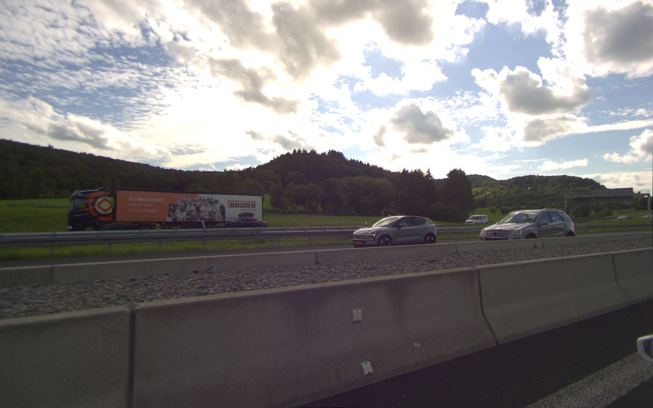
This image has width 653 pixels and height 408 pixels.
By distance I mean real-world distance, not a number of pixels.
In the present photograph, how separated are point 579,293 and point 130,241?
19.3 m

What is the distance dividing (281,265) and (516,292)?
130 inches

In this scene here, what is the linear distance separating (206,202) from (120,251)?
18706mm

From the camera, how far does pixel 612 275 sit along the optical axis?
560 centimetres

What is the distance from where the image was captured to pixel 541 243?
8.88 meters

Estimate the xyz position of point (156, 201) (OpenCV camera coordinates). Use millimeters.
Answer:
(-15757, -396, 30518)

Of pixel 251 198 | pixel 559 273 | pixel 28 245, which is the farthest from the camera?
pixel 251 198

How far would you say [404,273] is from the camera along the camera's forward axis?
4.61m

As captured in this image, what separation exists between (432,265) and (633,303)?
11.1ft

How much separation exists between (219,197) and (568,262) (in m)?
32.5

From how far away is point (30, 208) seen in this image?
36337mm

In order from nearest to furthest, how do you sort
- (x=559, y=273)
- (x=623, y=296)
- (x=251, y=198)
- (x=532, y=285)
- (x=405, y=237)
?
(x=532, y=285), (x=559, y=273), (x=623, y=296), (x=405, y=237), (x=251, y=198)

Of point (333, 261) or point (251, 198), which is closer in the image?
point (333, 261)

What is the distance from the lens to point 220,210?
33.9 meters

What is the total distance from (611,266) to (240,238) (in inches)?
612

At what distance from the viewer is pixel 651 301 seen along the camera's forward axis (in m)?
5.49

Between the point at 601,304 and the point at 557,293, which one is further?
the point at 601,304

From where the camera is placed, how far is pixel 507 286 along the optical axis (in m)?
4.19

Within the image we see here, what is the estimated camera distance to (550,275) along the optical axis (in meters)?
4.70

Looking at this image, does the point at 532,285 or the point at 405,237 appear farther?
the point at 405,237

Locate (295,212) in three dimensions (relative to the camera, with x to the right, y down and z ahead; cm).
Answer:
(-746, 123, 7439)

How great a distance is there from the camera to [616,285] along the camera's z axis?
5577 mm

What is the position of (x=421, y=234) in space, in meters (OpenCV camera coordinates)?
(4.24, 1.25, 15.40)
